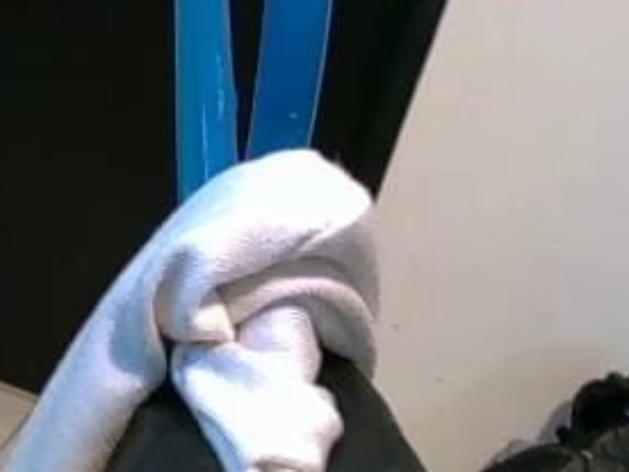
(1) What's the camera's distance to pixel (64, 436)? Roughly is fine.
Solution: It's about 0.08 meters away.
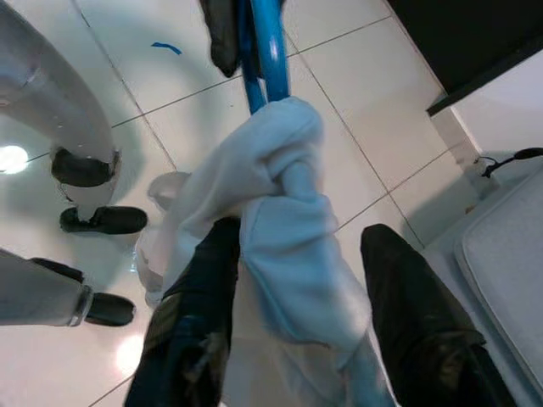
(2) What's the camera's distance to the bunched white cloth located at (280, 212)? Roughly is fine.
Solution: It's about 0.09 meters away.
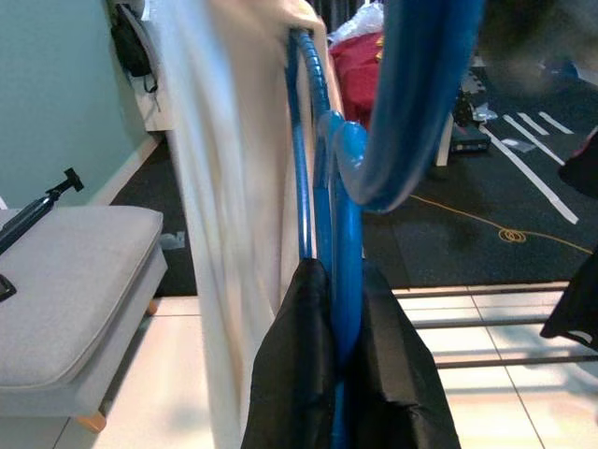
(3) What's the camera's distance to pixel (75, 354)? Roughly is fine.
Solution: It's about 0.67 meters away.
